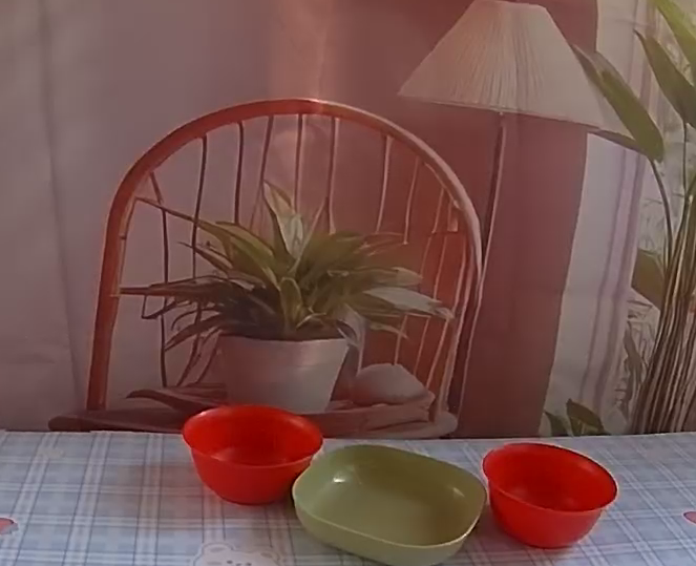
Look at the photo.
* **green plate pixel:** (x=388, y=503)
* **range point (x=545, y=453) to point (x=488, y=155):** 0.310 m
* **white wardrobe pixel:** Not in the image
